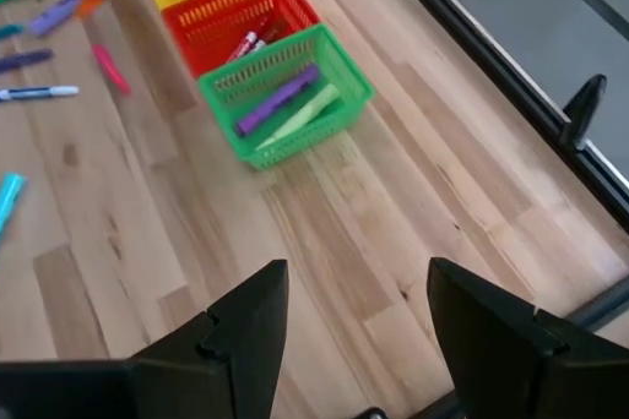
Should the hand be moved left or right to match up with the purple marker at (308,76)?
left

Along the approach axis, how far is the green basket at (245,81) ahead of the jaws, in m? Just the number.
0.362

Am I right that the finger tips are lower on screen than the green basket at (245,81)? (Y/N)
Y

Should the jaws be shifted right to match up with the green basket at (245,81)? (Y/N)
N

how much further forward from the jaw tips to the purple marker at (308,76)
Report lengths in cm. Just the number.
38.3

